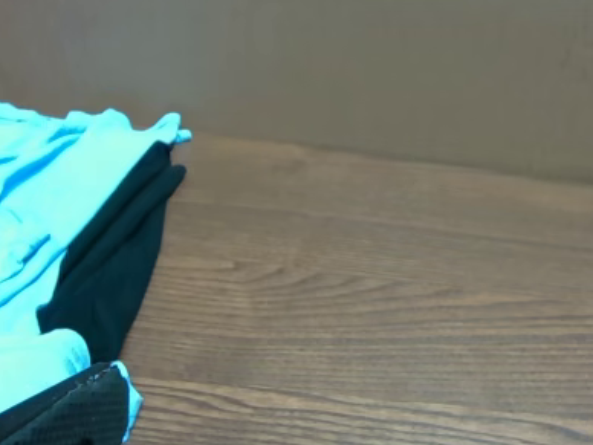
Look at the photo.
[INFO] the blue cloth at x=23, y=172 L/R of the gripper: Left.
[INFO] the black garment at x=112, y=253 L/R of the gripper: Left.
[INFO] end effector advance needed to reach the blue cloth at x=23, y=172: 32 centimetres.
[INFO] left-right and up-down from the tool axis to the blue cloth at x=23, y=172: 29 centimetres to the left and 8 centimetres down.
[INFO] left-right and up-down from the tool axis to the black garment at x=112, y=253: 19 centimetres to the left and 11 centimetres down.
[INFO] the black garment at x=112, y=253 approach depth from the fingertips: 25 centimetres.
